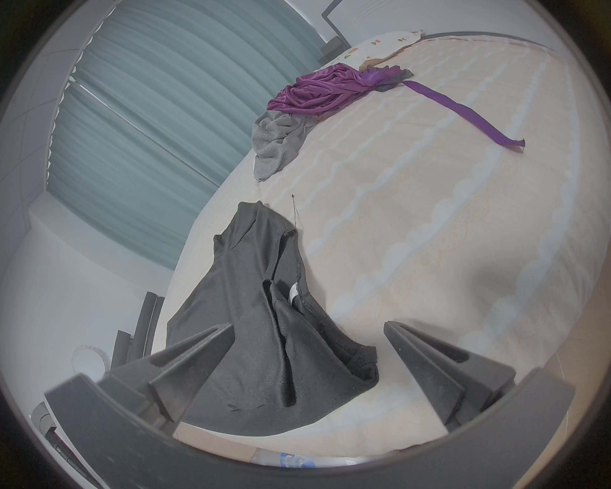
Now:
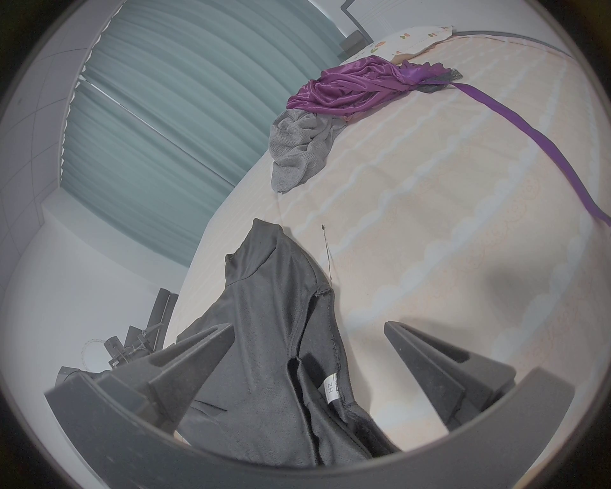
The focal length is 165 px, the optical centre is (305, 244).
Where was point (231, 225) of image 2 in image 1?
[217, 217]
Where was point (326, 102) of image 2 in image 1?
[299, 104]
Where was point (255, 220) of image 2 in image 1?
[240, 203]
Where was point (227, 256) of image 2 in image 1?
[215, 236]
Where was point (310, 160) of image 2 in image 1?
[284, 151]
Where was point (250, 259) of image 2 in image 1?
[236, 234]
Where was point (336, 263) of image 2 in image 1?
[300, 215]
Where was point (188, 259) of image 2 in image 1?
[174, 261]
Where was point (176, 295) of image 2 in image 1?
[162, 297]
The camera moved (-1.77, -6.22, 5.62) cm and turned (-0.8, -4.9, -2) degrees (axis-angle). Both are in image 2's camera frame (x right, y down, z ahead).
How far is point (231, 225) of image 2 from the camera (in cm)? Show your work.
In image 1: (217, 217)
Lens distortion: too large to triangulate
Estimated depth: about 59.2 cm
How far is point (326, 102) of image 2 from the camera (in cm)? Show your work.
In image 1: (299, 104)
Lens distortion: too large to triangulate
Estimated depth: about 28.0 cm
